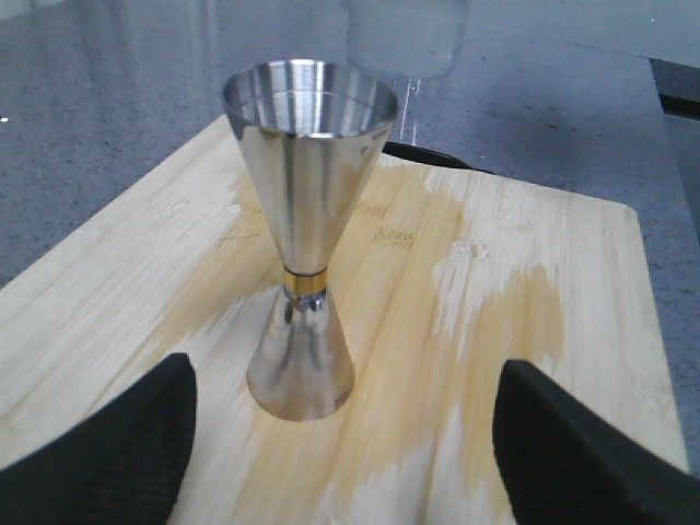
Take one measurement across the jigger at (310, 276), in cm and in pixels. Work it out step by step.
True size ~ 12.2 cm
Opposite edges: (310, 59), (310, 420)
Apparent size = 420 - 59 = 361 px
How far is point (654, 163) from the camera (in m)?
0.423
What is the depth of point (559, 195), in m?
0.337
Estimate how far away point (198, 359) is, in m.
0.211
